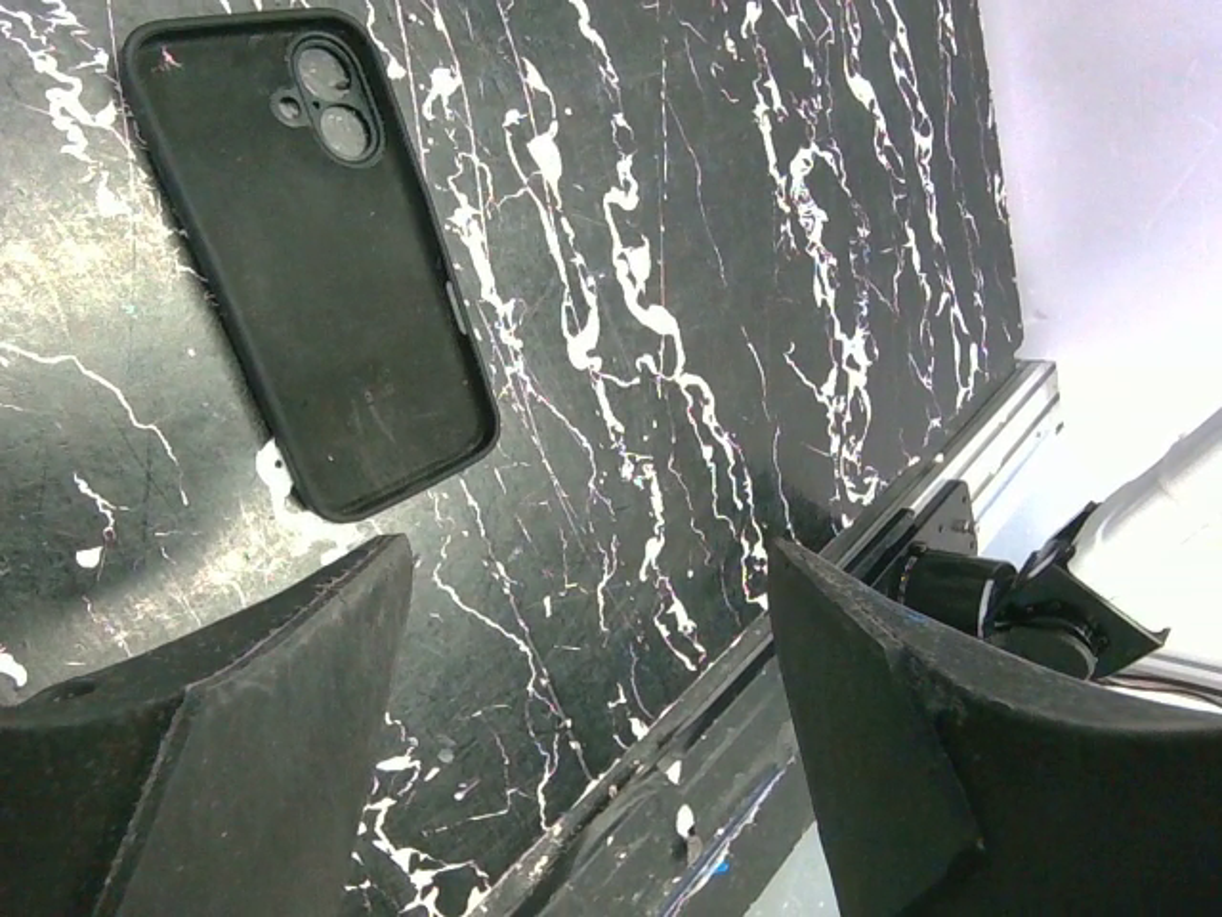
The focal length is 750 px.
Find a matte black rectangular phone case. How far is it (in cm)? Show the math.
Position in the image: (316, 239)
Endpoints: (210, 288), (429, 201)
Size in pixels = sqrt((429 - 210)^2 + (288 - 201)^2) = 236 px
Real size ≈ 7.8 cm
Depth = focal length * real size / size in pixels = 750 * 7.8 / 236 = 24.8 cm
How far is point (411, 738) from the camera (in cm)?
27.4
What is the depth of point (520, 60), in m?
0.28
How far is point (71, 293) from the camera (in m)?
0.20
